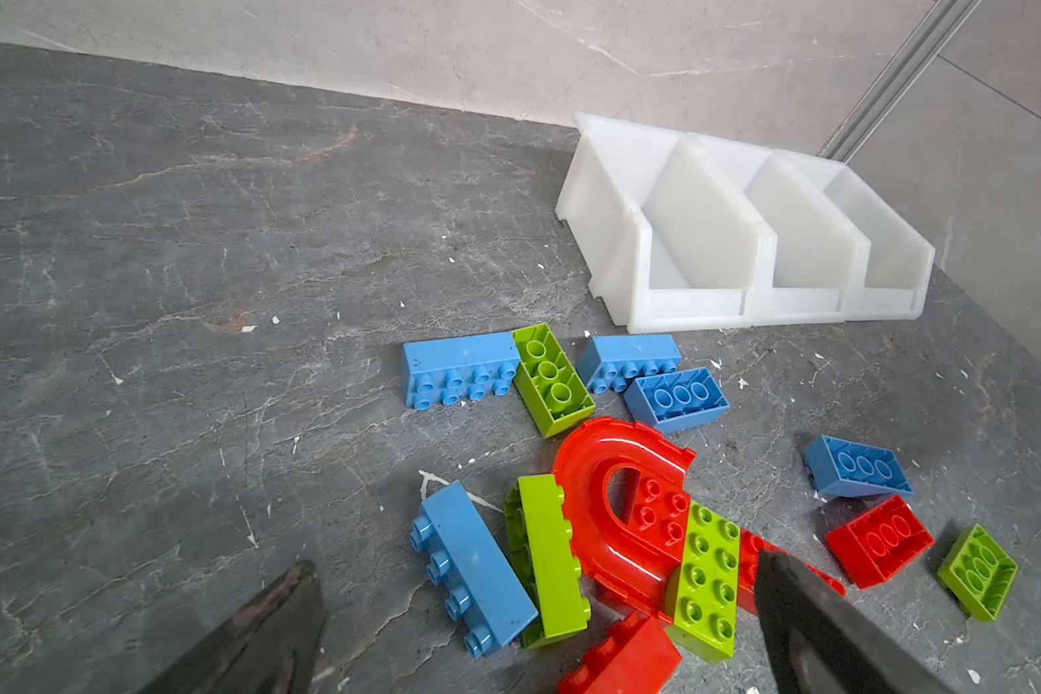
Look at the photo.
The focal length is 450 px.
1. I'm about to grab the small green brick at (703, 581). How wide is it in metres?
0.035 m
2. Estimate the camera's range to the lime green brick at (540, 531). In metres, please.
0.204 m
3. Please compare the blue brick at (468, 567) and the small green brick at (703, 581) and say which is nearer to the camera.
the blue brick
